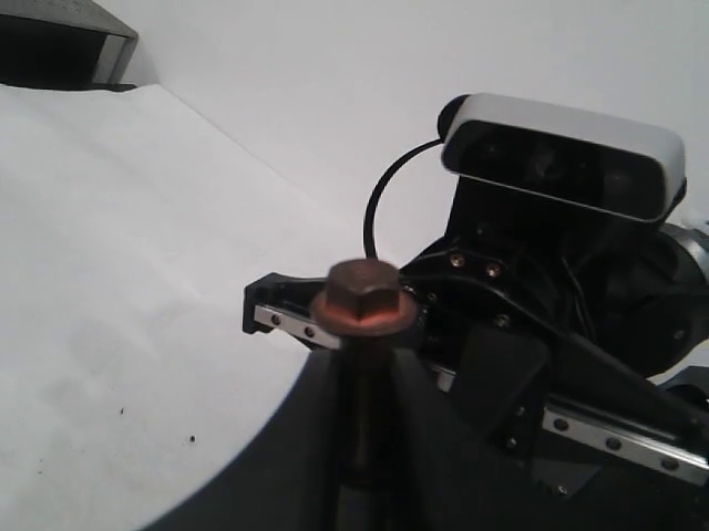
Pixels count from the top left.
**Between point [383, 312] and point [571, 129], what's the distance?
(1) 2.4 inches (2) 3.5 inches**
(2)

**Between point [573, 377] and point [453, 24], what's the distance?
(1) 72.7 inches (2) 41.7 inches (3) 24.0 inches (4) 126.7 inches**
(3)

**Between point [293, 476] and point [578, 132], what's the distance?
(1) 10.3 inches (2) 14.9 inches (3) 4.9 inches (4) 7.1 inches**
(3)

